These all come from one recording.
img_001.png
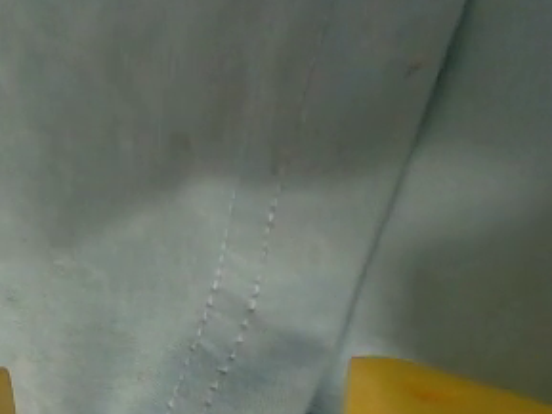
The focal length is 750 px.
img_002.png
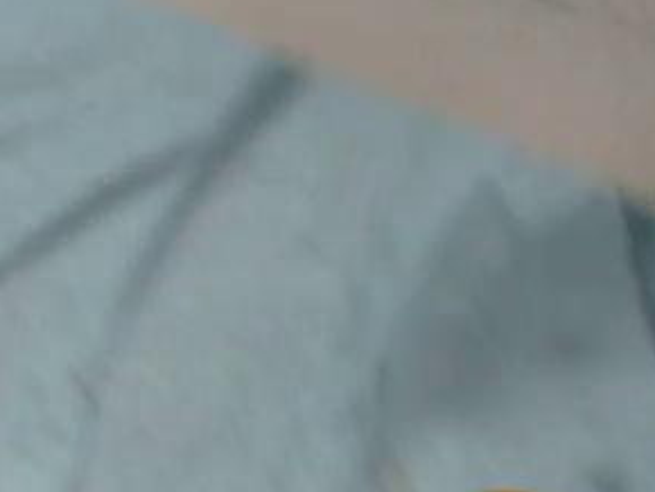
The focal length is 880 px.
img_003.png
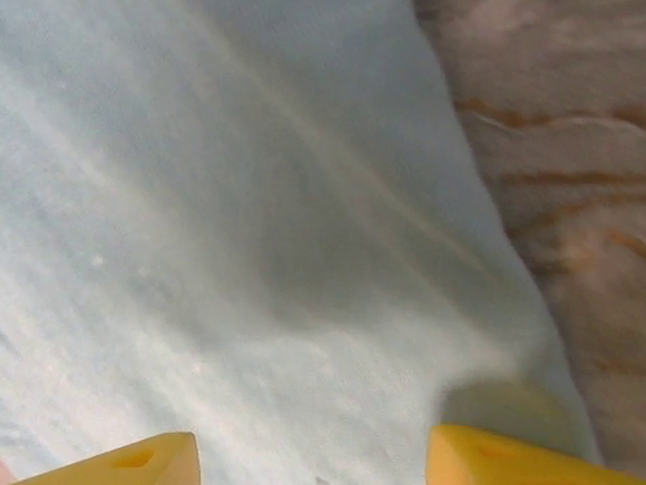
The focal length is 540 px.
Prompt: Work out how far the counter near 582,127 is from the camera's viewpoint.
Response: 6.5 cm

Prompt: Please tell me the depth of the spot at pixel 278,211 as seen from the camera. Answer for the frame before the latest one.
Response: 22.7 cm

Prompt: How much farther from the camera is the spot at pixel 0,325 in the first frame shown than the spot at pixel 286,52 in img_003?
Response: 6.1 cm

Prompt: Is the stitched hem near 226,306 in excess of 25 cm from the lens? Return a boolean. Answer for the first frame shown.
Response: false

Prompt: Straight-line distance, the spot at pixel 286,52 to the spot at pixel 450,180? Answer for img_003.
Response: 2.8 cm

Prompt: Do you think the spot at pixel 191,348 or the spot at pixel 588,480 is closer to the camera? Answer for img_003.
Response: the spot at pixel 588,480

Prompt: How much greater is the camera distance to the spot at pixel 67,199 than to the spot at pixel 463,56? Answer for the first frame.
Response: 3.6 cm

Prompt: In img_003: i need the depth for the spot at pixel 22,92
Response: 10.2 cm

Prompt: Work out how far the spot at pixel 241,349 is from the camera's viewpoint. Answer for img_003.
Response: 11.3 cm

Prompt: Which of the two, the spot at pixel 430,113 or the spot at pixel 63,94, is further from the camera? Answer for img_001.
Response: the spot at pixel 63,94

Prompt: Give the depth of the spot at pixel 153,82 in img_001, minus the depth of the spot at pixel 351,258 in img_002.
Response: -12.4 cm

